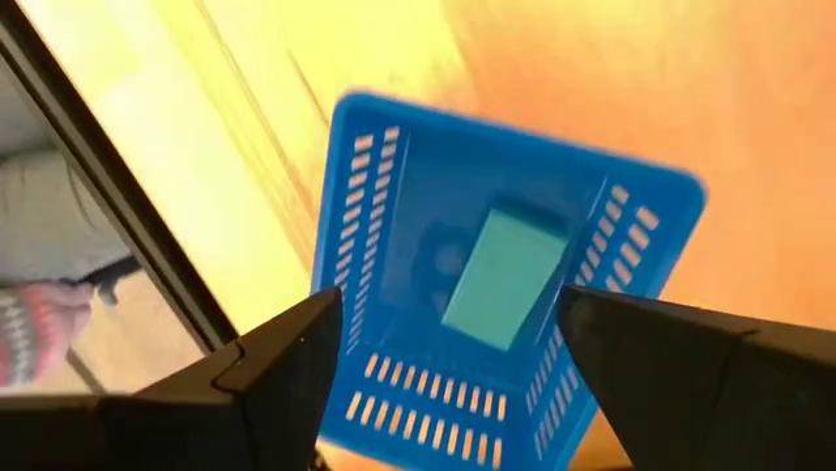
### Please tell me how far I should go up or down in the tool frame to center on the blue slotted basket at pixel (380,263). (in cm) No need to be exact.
3 cm down

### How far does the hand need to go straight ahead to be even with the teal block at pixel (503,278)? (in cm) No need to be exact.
7 cm

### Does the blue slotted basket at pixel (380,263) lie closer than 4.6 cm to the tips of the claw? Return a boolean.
False

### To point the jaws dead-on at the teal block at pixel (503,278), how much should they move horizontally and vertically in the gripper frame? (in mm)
27 mm right and 26 mm down

